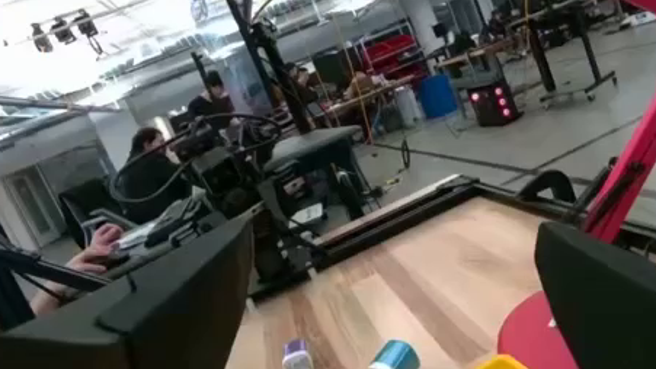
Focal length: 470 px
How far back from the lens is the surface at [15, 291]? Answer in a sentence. Its depth is about 0.71 metres.
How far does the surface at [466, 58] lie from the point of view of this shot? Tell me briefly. Roughly 4.91 metres from the viewpoint.
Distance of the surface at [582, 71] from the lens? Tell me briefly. Roughly 4.92 metres.
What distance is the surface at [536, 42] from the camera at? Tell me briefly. 4.75 metres or so.
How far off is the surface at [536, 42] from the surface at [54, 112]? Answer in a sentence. That's roughly 4.81 metres.
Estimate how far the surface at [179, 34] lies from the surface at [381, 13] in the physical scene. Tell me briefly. Roughly 2.07 metres.
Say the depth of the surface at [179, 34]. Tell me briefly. Somewhere near 4.58 metres.
